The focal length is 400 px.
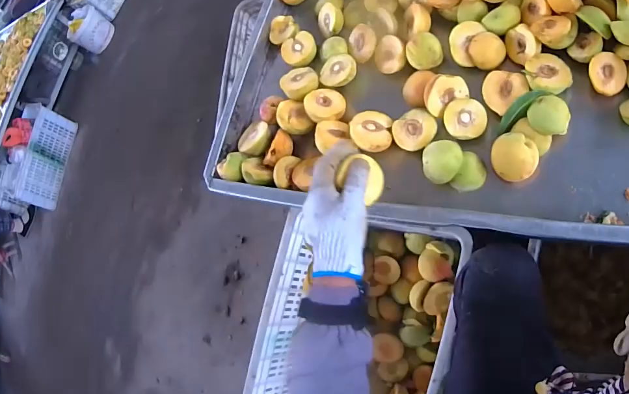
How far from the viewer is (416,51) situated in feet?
1.79

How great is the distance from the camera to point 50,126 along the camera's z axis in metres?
1.85

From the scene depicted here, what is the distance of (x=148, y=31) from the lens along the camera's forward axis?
76.20 inches

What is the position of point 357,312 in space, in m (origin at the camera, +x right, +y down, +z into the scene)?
(0.042, 0.121, 0.405)

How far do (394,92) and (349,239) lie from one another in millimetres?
301

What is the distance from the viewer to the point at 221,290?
3.913 feet

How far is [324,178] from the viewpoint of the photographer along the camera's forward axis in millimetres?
445

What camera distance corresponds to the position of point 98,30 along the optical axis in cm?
201.0

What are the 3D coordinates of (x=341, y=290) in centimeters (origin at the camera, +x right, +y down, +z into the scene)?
(2.6, 9.6, 39.8)

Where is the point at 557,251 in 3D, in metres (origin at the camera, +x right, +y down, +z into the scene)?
(0.470, 0.128, 0.679)

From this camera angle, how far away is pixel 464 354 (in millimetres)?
431

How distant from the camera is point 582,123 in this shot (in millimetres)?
451

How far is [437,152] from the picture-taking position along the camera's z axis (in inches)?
19.79
